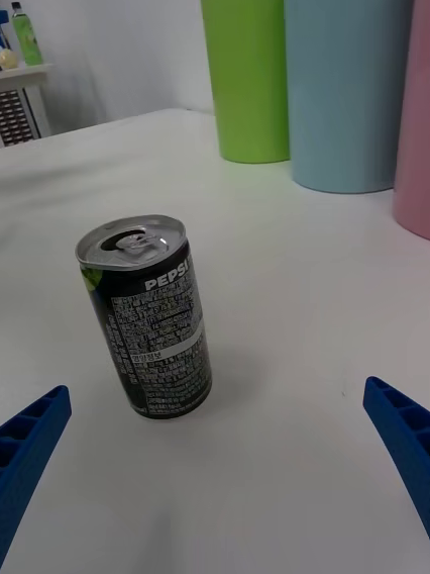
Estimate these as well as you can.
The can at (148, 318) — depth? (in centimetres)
18.7 centimetres
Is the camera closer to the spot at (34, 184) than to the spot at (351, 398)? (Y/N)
N
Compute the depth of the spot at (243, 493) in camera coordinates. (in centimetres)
18.6 centimetres
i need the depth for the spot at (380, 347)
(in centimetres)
25.3 centimetres
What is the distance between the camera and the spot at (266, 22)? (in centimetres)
47.3 centimetres
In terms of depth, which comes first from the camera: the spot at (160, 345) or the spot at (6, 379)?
The spot at (160, 345)
